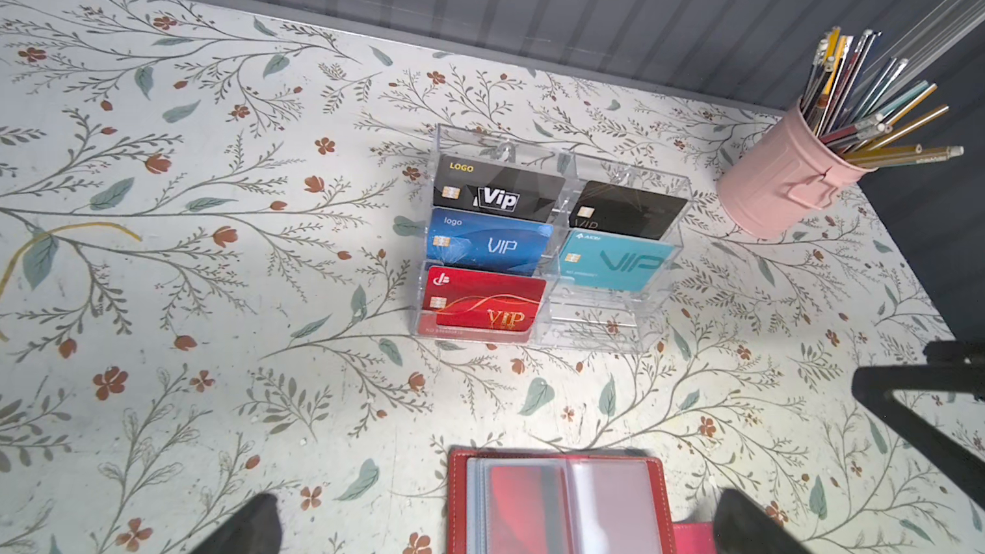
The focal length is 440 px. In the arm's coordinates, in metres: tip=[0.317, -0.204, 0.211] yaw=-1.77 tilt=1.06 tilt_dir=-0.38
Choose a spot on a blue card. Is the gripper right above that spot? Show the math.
Blue card: pixel (483, 242)
Going straight down, the gripper lands at: (386, 550)
Offset right in the picture: about 0.040 m
Offset up in the picture: about 0.171 m
Picture right, in the arm's axes = (cos(yaw), sin(yaw)) = (cos(-1.77), sin(-1.77)) = (-0.198, -0.980)
Picture up, in the arm's axes = (-sin(yaw), cos(yaw)) = (0.980, -0.198)
Move = offset right * picture right + offset up * picture up = 0.040 * (-0.198, -0.980) + 0.171 * (0.980, -0.198) = (0.160, -0.073) m
Target = tip + move = (0.317, -0.204) + (0.160, -0.073) = (0.477, -0.277) m
Length of the move = sqrt(0.160^2 + (-0.073)^2) = 0.176 m
Lined up (within 0.02 m)? 0.176 >= 0.02, so no
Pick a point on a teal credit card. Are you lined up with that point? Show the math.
Teal credit card: pixel (608, 261)
Going straight down, the gripper lands at: (386, 550)
Offset right in the picture: about 0.141 m
Offset up in the picture: about 0.176 m
Picture right, in the arm's axes = (cos(yaw), sin(yaw)) = (cos(-1.77), sin(-1.77)) = (-0.198, -0.980)
Picture up, in the arm's axes = (-sin(yaw), cos(yaw)) = (0.980, -0.198)
Move = offset right * picture right + offset up * picture up = 0.141 * (-0.198, -0.980) + 0.176 * (0.980, -0.198) = (0.145, -0.173) m
Target = tip + move = (0.317, -0.204) + (0.145, -0.173) = (0.462, -0.377) m
Length of the move = sqrt(0.145^2 + (-0.173)^2) = 0.226 m
Lined up (within 0.02 m)? 0.226 >= 0.02, so no
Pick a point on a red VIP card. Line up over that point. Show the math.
Red VIP card: pixel (470, 299)
Going straight down, the gripper lands at: (386, 550)
Offset right in the picture: about 0.038 m
Offset up in the picture: about 0.141 m
Picture right, in the arm's axes = (cos(yaw), sin(yaw)) = (cos(-1.77), sin(-1.77)) = (-0.198, -0.980)
Picture up, in the arm's axes = (-sin(yaw), cos(yaw)) = (0.980, -0.198)
Move = offset right * picture right + offset up * picture up = 0.038 * (-0.198, -0.980) + 0.141 * (0.980, -0.198) = (0.131, -0.065) m
Target = tip + move = (0.317, -0.204) + (0.131, -0.065) = (0.448, -0.269) m
Length of the move = sqrt(0.131^2 + (-0.065)^2) = 0.146 m
Lined up before moving (within 0.02 m)? 0.146 >= 0.02, so no
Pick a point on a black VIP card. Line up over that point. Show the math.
Black VIP card: pixel (487, 188)
Going straight down, the gripper lands at: (386, 550)
Offset right in the picture: about 0.035 m
Offset up in the picture: about 0.194 m
Picture right, in the arm's axes = (cos(yaw), sin(yaw)) = (cos(-1.77), sin(-1.77)) = (-0.198, -0.980)
Picture up, in the arm's axes = (-sin(yaw), cos(yaw)) = (0.980, -0.198)
Move = offset right * picture right + offset up * picture up = 0.035 * (-0.198, -0.980) + 0.194 * (0.980, -0.198) = (0.183, -0.073) m
Target = tip + move = (0.317, -0.204) + (0.183, -0.073) = (0.500, -0.277) m
Length of the move = sqrt(0.183^2 + (-0.073)^2) = 0.197 m
Lined up before moving (within 0.02 m)? 0.197 >= 0.02, so no
